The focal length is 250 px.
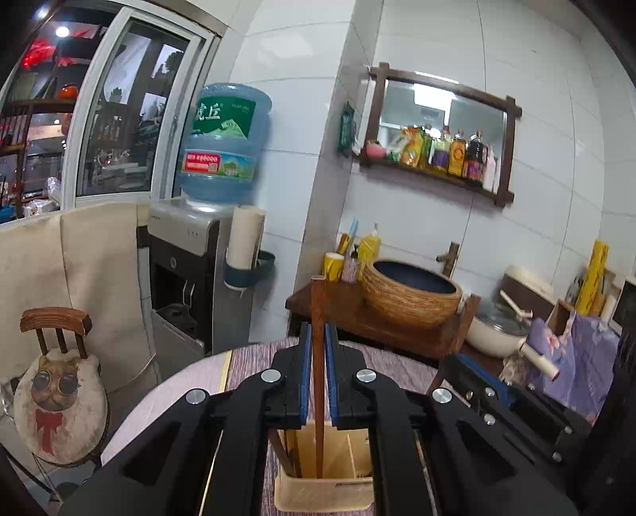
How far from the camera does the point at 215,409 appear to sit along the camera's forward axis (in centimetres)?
6.5

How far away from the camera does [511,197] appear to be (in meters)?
0.791

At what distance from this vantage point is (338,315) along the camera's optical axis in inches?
29.64

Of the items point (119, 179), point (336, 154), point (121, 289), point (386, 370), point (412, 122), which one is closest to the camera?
point (386, 370)

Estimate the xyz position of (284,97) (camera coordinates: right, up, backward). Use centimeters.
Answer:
(-12.1, 60.0, -70.5)

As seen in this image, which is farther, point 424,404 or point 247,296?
point 247,296

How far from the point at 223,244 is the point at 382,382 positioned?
65.1 cm

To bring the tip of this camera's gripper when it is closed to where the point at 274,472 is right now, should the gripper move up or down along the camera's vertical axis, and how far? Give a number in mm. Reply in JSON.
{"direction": "down", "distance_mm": 256}

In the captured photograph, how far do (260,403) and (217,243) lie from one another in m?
0.631

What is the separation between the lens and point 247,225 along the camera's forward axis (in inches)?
24.37

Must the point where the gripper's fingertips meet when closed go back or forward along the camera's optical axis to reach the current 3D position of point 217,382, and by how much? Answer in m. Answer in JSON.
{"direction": "forward", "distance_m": 0.258}

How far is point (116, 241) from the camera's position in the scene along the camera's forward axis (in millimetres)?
589

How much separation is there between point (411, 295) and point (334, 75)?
0.760 metres

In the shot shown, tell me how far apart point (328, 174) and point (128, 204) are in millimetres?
711

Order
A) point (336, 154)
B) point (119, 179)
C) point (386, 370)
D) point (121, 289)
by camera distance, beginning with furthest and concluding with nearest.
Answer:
1. point (336, 154)
2. point (121, 289)
3. point (119, 179)
4. point (386, 370)

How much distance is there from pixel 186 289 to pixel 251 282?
22.9 centimetres

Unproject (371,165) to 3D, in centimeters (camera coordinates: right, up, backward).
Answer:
(23.9, 46.2, -102.8)

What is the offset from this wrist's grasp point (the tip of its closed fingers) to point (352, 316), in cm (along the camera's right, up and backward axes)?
(10.9, -12.7, -63.4)

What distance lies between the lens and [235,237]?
63.1cm

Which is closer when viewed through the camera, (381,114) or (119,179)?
(119,179)

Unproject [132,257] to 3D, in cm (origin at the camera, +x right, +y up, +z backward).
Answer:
(-64.9, 3.0, -66.6)

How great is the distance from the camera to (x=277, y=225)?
32.41 inches

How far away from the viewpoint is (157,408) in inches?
11.16

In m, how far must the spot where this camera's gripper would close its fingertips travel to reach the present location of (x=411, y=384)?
0.478

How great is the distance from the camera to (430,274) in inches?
37.10

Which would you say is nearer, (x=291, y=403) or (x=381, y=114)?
(x=291, y=403)

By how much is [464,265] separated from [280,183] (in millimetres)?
864
